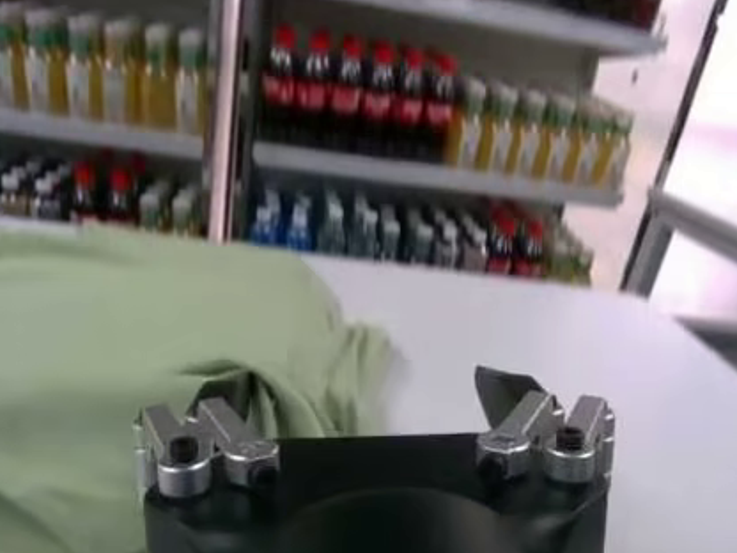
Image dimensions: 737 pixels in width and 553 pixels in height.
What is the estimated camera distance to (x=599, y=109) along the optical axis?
1360 mm

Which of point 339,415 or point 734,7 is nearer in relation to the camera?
point 339,415

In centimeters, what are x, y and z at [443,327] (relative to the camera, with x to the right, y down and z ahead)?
(5.8, 3.9, 44.9)

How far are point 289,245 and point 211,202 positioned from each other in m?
0.22

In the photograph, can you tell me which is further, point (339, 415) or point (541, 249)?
point (541, 249)

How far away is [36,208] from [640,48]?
4.559ft

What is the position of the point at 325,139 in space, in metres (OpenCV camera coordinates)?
(-0.097, -0.306, 1.327)

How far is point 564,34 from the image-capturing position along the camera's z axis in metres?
1.28

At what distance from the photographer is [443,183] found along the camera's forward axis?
4.445 feet

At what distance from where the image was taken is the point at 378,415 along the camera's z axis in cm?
33.1

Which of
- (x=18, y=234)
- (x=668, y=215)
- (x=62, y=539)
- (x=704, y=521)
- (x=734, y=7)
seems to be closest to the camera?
(x=62, y=539)

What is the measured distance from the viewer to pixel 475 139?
1.34 metres

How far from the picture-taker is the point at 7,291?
1.263 feet

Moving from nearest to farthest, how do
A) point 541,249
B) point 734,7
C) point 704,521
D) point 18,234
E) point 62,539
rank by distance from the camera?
point 62,539
point 704,521
point 18,234
point 541,249
point 734,7

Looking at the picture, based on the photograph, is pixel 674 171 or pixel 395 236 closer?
pixel 395 236

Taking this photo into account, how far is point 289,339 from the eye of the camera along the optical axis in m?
0.38

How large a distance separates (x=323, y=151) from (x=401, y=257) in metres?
0.32

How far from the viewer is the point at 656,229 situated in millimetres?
1245

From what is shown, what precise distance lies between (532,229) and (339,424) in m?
1.24

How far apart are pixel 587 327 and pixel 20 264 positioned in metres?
0.44

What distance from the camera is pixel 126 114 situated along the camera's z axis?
125.0 cm

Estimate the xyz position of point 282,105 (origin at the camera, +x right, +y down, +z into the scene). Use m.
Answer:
(-0.185, -0.367, 1.281)

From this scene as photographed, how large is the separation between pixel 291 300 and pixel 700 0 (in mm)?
1318
